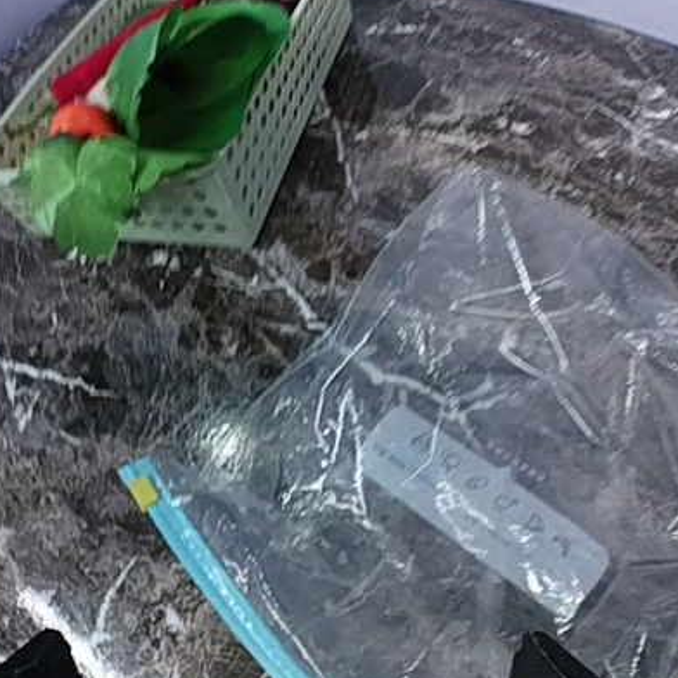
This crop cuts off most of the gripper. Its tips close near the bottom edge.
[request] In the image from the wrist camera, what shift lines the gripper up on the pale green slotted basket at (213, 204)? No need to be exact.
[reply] Roughly 45 mm left and 32 mm up.
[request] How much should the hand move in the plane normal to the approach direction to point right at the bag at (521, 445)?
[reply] To line the gripper up with the bag at (521, 445) in its own frame, it should move 107 mm right and 59 mm down.
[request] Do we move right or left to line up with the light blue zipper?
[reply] Confirmed: left.
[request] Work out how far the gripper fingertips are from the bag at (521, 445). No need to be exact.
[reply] The fingertips are 203 mm from the bag at (521, 445).
